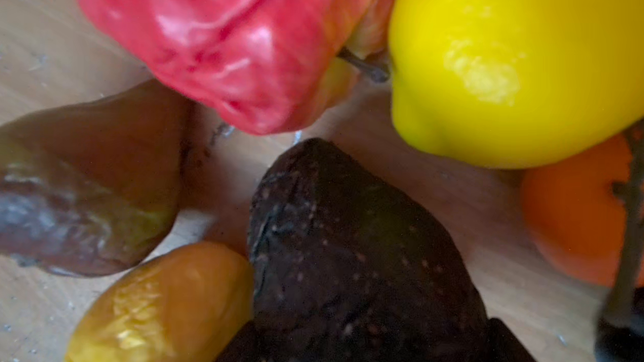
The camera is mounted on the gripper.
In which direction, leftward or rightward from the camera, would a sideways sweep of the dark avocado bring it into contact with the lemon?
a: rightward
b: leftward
a: rightward
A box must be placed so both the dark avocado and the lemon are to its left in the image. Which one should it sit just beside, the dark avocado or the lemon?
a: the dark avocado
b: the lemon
b: the lemon
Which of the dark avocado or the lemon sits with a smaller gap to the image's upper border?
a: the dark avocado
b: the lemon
b: the lemon
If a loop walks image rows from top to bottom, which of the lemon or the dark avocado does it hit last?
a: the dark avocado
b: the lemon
a: the dark avocado
